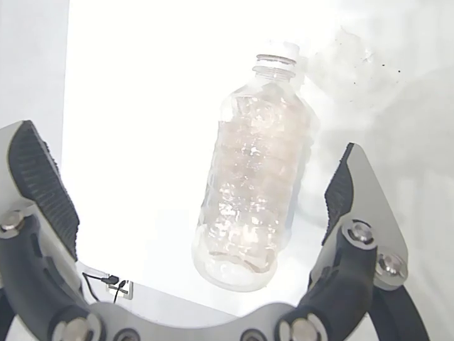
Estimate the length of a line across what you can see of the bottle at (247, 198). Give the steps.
True span: about 18.0 cm
Edge pixels: (229, 288), (281, 43)
Span in the image = sqrt((281 - 229)^2 + (288 - 43)^2) = 250 px
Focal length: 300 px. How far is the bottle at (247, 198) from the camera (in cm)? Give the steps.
Distance = focal length * true span / span in the image = 300 * 18.0 / 250 = 21.6 cm
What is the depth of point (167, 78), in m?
0.29
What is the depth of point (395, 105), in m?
0.22
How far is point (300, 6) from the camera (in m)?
0.24
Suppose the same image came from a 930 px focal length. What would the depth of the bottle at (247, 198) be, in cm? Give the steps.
Distance = focal length * true span / span in the image = 930 * 18.0 / 250 = 67.0 cm
